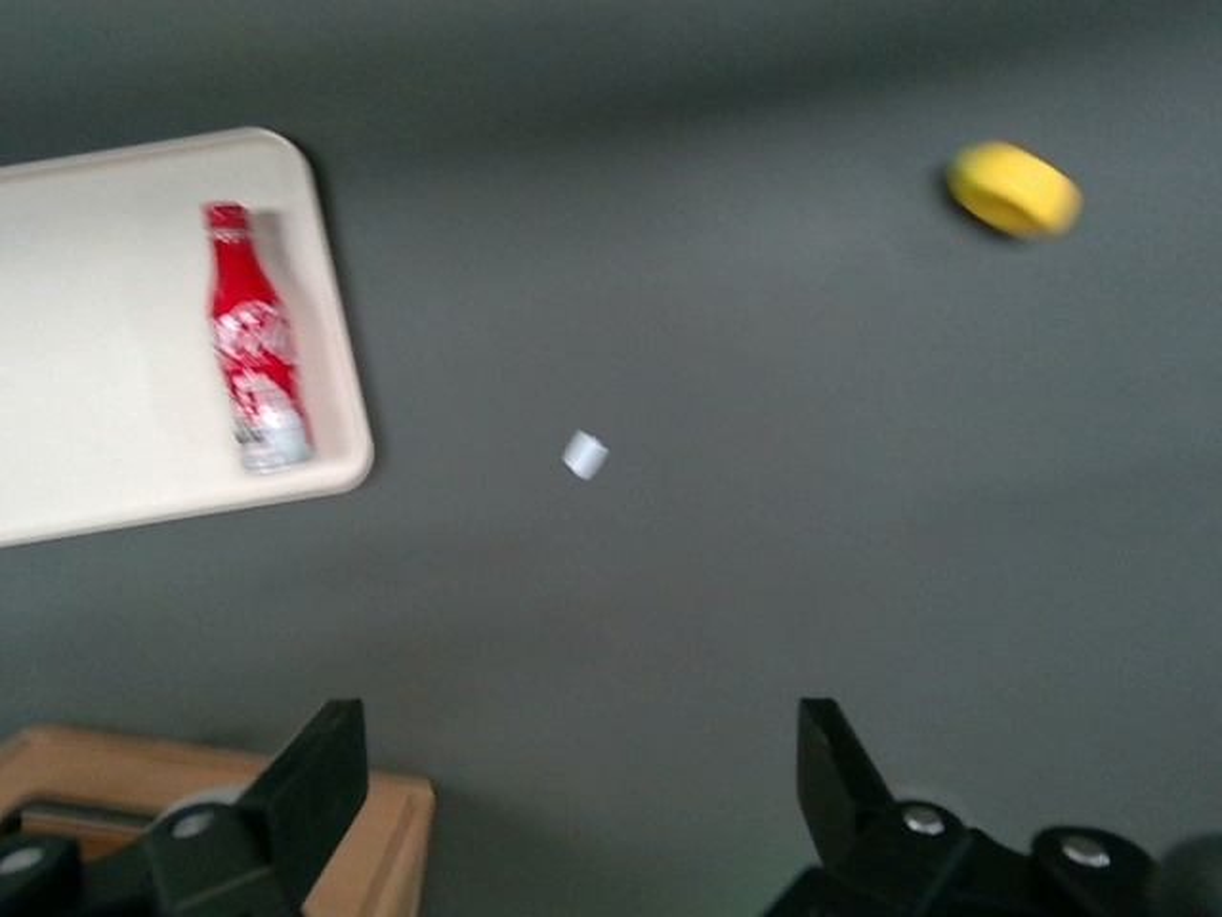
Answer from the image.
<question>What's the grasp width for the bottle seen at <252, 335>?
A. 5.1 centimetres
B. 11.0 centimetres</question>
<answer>A.</answer>
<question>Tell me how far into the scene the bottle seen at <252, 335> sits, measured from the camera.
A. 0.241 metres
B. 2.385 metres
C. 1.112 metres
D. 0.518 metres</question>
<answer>D.</answer>
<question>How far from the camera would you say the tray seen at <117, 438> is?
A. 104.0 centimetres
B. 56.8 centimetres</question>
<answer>B.</answer>
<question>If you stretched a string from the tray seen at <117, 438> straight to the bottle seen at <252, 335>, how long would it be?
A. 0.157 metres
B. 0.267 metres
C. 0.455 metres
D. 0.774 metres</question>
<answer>A.</answer>
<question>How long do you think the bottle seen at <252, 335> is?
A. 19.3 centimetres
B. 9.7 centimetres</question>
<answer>A.</answer>
